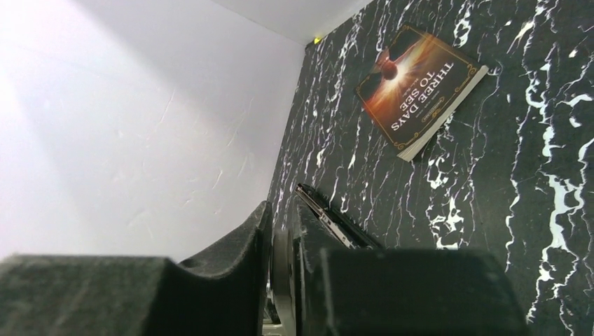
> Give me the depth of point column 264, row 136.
about 914 mm
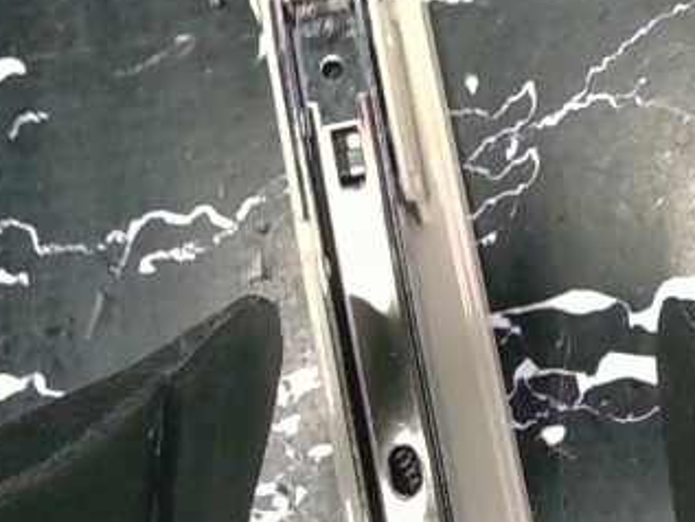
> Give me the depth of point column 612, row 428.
about 186 mm
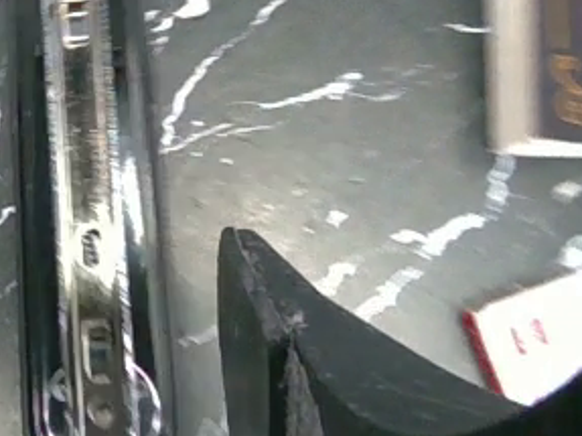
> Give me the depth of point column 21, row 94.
about 230 mm
